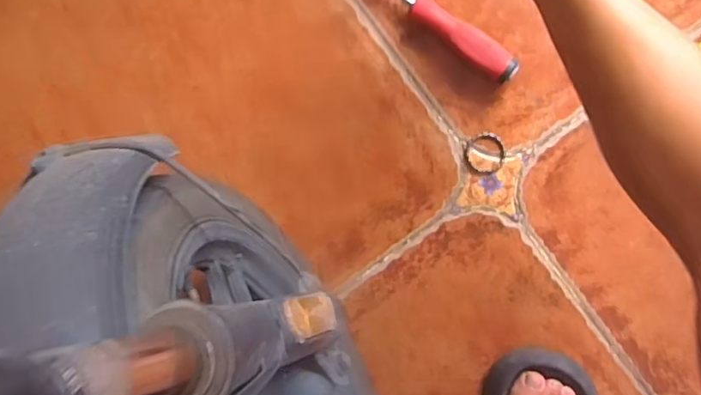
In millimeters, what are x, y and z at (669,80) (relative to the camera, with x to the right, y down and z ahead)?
(171, -63, 293)

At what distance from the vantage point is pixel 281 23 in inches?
22.21

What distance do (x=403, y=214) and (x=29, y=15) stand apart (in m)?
0.409

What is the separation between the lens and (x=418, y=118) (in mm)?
571

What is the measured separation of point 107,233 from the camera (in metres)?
0.286

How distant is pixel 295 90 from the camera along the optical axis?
0.571 metres

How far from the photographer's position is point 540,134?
55.8 cm

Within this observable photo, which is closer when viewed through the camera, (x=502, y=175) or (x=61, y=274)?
(x=61, y=274)

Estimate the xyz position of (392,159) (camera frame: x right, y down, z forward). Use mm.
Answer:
(43, -38, 578)

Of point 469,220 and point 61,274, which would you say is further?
point 469,220

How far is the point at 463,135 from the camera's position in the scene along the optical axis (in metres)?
0.566

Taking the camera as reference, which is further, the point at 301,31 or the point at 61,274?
the point at 301,31

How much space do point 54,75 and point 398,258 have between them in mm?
381

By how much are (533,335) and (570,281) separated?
0.068m

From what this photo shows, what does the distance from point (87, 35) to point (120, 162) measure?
1.007ft

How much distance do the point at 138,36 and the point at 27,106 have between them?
0.432 ft

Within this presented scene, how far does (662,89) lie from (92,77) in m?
0.512

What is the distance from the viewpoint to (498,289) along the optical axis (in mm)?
581

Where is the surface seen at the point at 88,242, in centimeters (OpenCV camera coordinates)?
(-11.9, 2.1, 28.0)

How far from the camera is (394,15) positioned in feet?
1.830

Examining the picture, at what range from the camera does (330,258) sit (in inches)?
23.22
